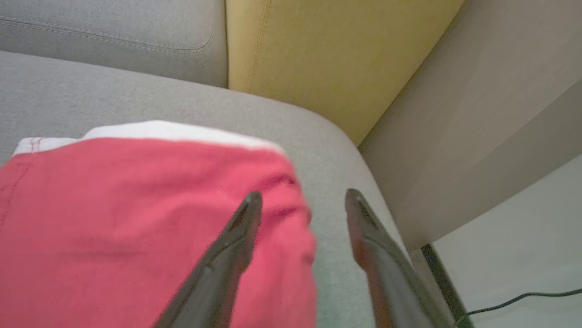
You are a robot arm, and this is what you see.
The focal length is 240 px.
Depth check: which is nearer the camera, the point at (64, 124) or the point at (404, 182)?
Answer: the point at (64, 124)
Estimate depth: the point at (150, 145). Give it in centimeters.
Answer: 20.0 cm
depth of the point at (139, 238)
Give it in centimeters.
Answer: 16.0 cm
Depth estimate for the point at (92, 85), please. Give it in centimeters.
Answer: 23.9 cm
What's the distance from my viewpoint to the point at (224, 95) (centimeters)?
Answer: 30.7 cm
depth from camera for the point at (534, 30)
Give it in centimeters.
Answer: 29.6 cm
how far the point at (534, 30) from the point at (92, 85)
Give it in centimeters.
Answer: 51.6 cm
